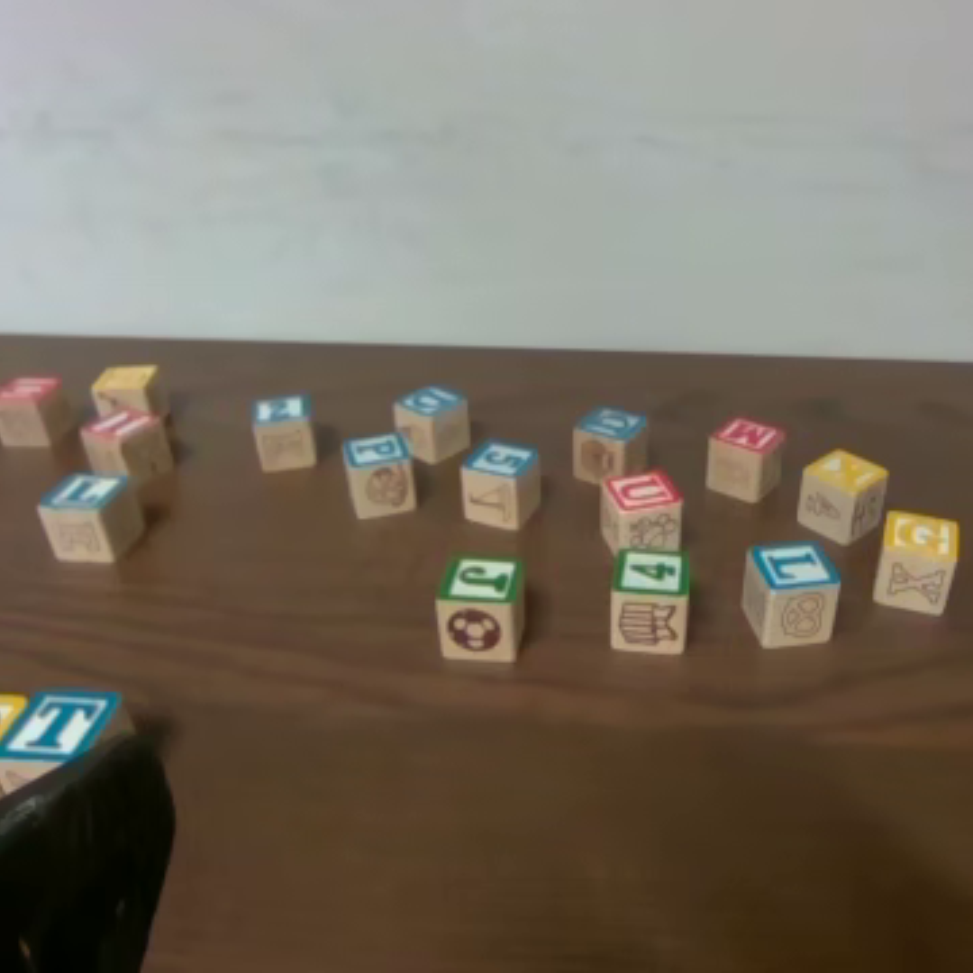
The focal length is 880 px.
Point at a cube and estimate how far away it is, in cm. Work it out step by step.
Location: (652, 577)
Endpoints: (647, 652), (652, 552)
Apparent size = √((652 − 647)² + (652 − 552)²) = 100 px
Physical size ≈ 4.0 cm
Depth = focal length × physical size / apparent size = 880 × 4.0 / 100 = 35.2 cm
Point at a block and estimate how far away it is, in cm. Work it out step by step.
Location: (793, 585)
Endpoints: (791, 544), (791, 644)
Apparent size = 644 − 544 = 100 px
Physical size ≈ 4.1 cm
Depth = focal length × physical size / apparent size = 880 × 4.1 / 100 = 36.1 cm
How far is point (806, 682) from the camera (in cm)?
34.5
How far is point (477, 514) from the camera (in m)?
0.436
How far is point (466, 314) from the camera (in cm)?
62.4
